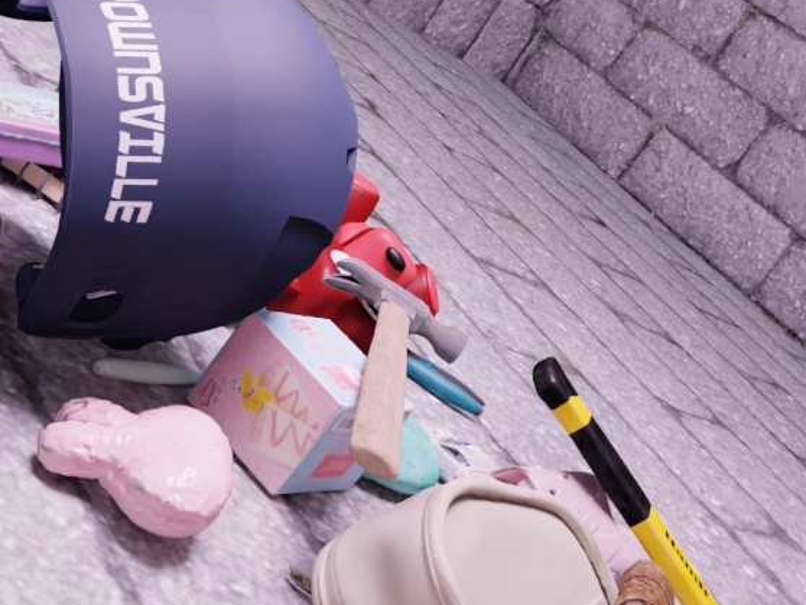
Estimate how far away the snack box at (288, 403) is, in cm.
85.9
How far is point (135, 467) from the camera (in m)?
0.688
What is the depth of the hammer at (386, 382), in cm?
85.9
